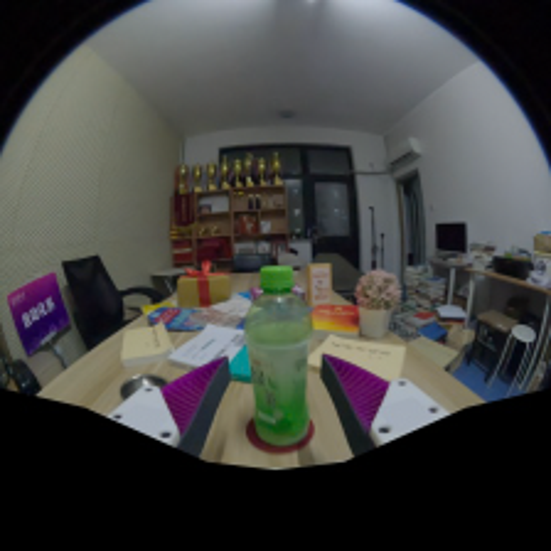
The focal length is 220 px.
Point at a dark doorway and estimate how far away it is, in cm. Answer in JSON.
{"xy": [328, 198], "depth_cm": 337.9}
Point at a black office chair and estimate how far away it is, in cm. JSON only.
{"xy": [104, 298], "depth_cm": 115.3}
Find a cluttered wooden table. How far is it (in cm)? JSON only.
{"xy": [111, 370], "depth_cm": 30.9}
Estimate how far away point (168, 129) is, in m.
2.37
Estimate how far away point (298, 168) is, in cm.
326.9
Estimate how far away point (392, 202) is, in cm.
339.2
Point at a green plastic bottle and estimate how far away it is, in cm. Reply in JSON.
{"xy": [281, 365], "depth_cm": 15.5}
